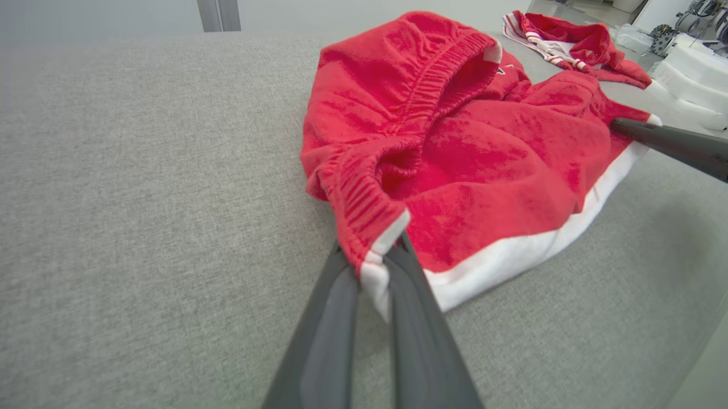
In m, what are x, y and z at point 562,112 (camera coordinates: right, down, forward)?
(0.145, -0.061, 0.200)

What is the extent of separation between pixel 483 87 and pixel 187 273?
207 millimetres

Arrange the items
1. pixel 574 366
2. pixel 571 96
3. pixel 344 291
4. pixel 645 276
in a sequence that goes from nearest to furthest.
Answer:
pixel 344 291 → pixel 574 366 → pixel 645 276 → pixel 571 96

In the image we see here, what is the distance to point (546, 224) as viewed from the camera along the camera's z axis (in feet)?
0.478

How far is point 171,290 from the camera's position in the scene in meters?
0.114

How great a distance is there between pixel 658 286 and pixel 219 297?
257mm

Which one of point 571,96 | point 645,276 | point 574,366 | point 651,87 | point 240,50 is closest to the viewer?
point 574,366

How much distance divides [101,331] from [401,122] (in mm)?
157

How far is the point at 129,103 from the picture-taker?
18.5 cm

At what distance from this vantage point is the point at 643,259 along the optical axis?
0.589ft

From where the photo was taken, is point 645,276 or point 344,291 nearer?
point 344,291

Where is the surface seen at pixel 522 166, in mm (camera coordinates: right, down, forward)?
(88, -16, 154)

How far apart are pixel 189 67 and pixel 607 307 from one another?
1.116ft

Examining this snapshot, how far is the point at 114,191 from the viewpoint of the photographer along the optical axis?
13.7 cm

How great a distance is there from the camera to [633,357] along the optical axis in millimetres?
139

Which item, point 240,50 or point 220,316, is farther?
point 240,50

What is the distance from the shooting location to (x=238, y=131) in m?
0.180

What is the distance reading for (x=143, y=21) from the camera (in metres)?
0.497

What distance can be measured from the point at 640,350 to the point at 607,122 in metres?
0.172

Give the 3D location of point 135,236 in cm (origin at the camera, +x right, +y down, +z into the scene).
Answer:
(-10.6, 1.9, 12.5)

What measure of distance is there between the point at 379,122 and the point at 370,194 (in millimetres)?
65

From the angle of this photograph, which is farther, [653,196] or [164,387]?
[653,196]

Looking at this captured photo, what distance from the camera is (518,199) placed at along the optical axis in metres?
0.140
